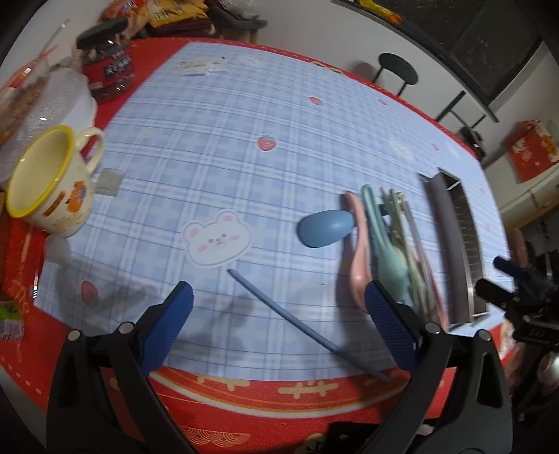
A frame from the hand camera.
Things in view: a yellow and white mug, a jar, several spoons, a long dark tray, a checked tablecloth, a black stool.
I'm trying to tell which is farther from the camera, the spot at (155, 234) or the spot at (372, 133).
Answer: The spot at (372, 133)
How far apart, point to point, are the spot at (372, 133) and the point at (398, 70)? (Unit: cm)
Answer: ~90.3 cm
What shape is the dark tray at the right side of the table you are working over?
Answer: A long, narrow rectangle
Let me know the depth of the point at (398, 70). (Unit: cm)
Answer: ~80.5 cm
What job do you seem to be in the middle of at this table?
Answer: Sorting utensils into a tray
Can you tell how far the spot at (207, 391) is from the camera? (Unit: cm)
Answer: ~15.5 cm
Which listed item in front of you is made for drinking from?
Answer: Mug
